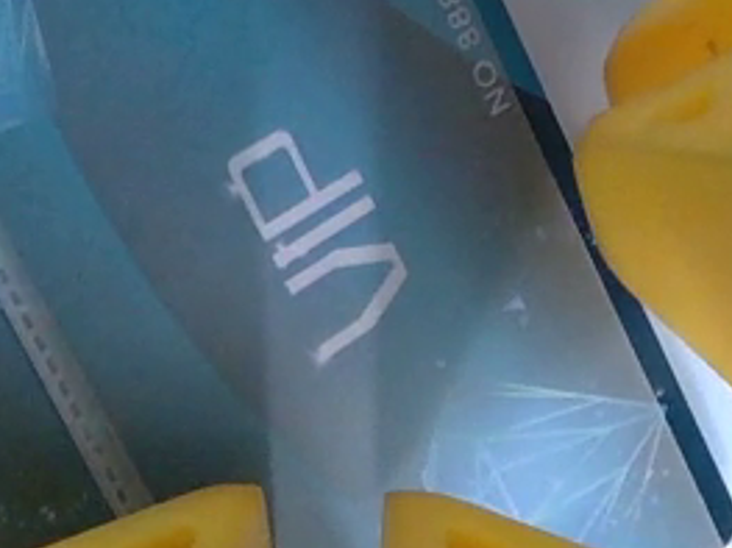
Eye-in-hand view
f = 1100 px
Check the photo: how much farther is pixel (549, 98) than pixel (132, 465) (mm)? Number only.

26

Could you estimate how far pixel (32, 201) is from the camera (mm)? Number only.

93

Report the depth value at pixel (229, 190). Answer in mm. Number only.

99

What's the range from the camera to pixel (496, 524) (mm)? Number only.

86

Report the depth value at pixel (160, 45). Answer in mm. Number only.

97

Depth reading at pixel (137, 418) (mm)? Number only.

96

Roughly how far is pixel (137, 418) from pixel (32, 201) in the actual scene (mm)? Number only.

21

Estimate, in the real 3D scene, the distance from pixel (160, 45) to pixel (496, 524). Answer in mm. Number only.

50

